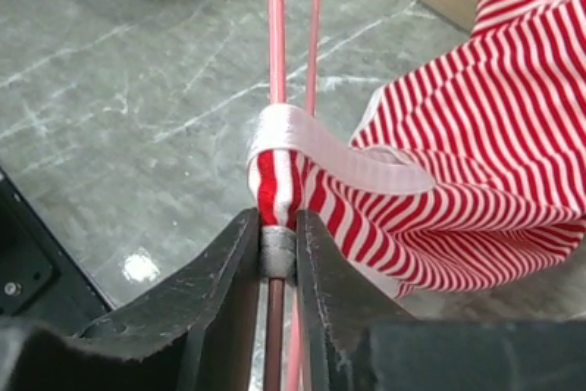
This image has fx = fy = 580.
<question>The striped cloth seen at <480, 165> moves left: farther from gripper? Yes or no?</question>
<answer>No.</answer>
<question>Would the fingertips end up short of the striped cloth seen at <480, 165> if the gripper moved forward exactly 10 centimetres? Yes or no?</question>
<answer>Yes.</answer>
